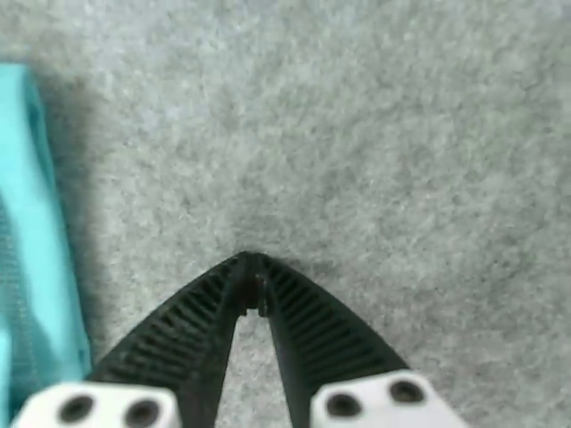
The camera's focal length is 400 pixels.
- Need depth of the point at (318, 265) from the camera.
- Approx. 0.117 m.
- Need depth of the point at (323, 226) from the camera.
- Approx. 0.112 m.
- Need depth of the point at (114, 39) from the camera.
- Approx. 0.095 m.
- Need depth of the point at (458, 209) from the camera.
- Approx. 0.111 m.
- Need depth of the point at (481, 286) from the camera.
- Approx. 0.119 m.
